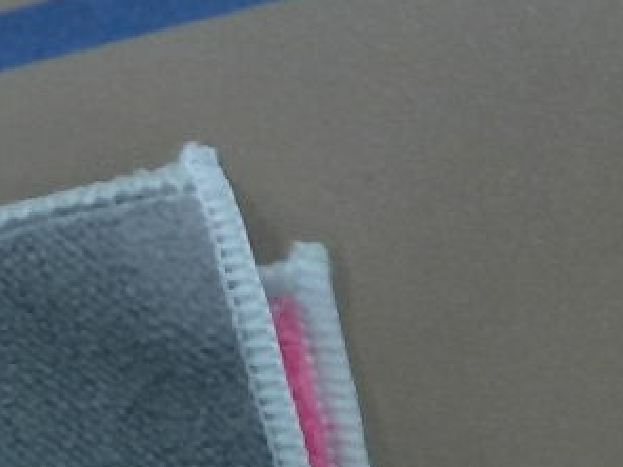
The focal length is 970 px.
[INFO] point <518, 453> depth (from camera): 0.158 m.
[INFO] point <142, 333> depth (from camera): 0.156 m.
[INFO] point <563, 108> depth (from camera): 0.158 m.
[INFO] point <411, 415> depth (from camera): 0.159 m.
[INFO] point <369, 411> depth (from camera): 0.160 m.
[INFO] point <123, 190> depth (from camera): 0.158 m.
